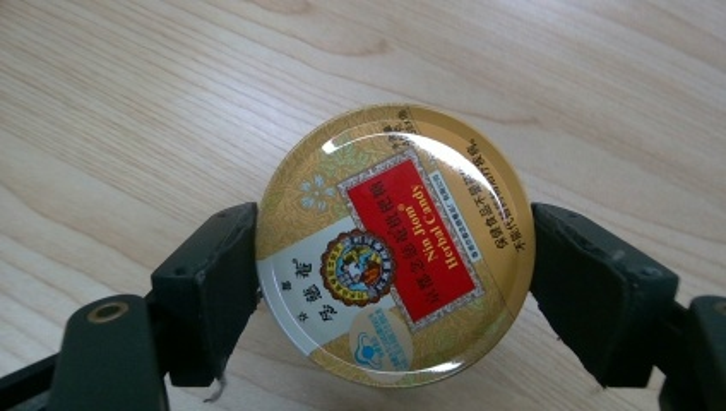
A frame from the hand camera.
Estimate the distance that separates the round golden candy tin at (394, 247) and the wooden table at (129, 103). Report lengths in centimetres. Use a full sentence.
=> The distance of the round golden candy tin at (394, 247) from the wooden table at (129, 103) is about 11.2 cm.
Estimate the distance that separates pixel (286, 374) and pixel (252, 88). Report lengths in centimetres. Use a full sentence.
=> The distance of pixel (286, 374) from pixel (252, 88) is about 10.1 cm.
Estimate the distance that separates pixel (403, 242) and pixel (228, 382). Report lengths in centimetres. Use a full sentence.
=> The distance of pixel (403, 242) from pixel (228, 382) is about 8.3 cm.
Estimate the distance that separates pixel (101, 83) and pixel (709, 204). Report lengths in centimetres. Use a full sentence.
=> The distance of pixel (101, 83) from pixel (709, 204) is about 23.0 cm.
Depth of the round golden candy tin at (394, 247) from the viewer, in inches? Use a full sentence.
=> The estimated depth of the round golden candy tin at (394, 247) from the camera is 3.3 in.
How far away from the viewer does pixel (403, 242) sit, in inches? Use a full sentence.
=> The distance between the lens and pixel (403, 242) is 3.3 in.
